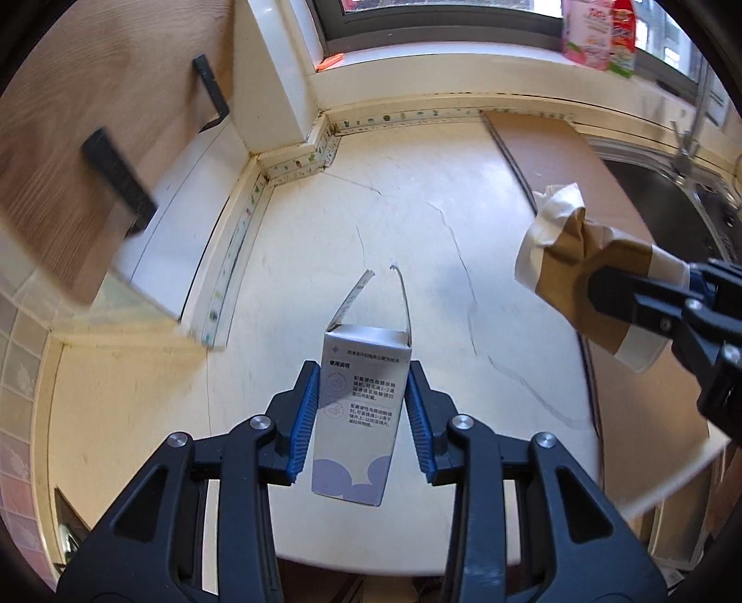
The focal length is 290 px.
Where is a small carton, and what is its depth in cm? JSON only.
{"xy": [364, 361], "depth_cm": 10.0}
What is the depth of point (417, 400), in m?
0.087
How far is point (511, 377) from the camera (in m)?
0.183
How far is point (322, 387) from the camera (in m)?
0.105
